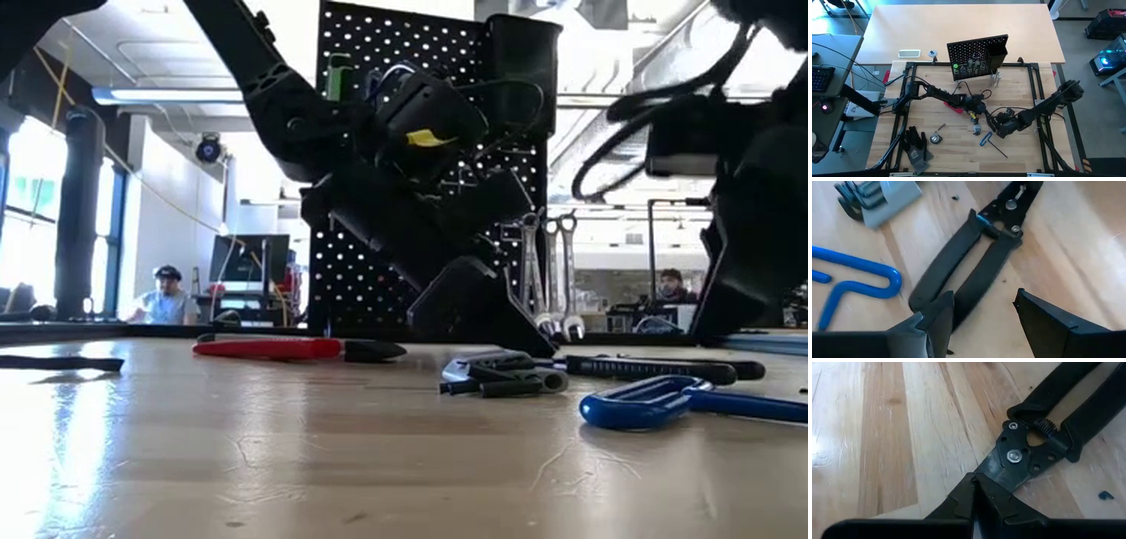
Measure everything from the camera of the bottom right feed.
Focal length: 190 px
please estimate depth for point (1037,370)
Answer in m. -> ~0.197 meters
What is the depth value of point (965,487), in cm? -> ~8.2 centimeters
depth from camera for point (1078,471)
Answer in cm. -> ~14.7 centimeters
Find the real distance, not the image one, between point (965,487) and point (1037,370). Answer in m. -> ~0.168 meters
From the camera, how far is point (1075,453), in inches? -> ~5.3 inches
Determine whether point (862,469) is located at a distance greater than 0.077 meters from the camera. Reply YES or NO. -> YES
